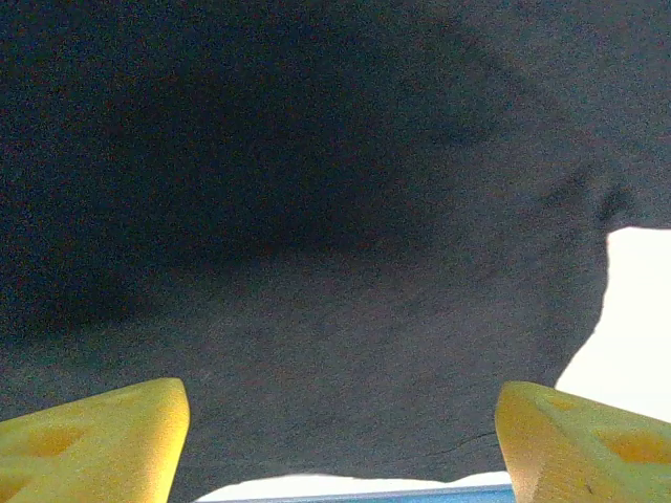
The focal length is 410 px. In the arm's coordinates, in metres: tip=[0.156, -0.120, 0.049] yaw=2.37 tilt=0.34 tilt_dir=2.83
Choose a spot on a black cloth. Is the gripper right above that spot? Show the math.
Black cloth: pixel (314, 262)
Spot straight below the gripper: (306, 327)
Error right in the picture ~ 0.002 m
Error up in the picture ~ 0.020 m
Picture right, in the arm's axes = (cos(yaw), sin(yaw)) = (cos(2.37), sin(2.37)) = (-0.717, 0.697)
Picture up, in the arm's axes = (-sin(yaw), cos(yaw)) = (-0.697, -0.717)
Move = error right * picture right + error up * picture up = 0.002 * (-0.717, 0.697) + 0.020 * (-0.697, -0.717) = (-0.015, -0.013) m
Target = tip + move = (0.156, -0.120) + (-0.015, -0.013) = (0.141, -0.133) m
Distance to move = sqrt((-0.015)**2 + (-0.013)**2) = 0.01985 m
Lined up (within 0.02 m)? 0.01985 < 0.02, so yes
